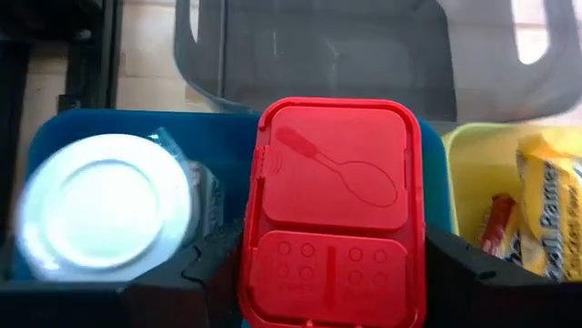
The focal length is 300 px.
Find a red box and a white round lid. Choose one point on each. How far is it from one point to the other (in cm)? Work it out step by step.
Red box: pixel (332, 268), depth ≈ 7.1 cm
White round lid: pixel (107, 205), depth ≈ 8.1 cm
Gap in the image plane ≈ 6.3 cm
Depth gap = 8.1 - 7.1 = 1.0 cm
Distance = sqrt(gap in the image plane^2 + depth gap^2) = sqrt(6.3^2 + 1.0^2) = 6.4 cm
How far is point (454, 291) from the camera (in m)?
0.066
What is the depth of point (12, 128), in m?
0.182
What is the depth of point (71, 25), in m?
0.170
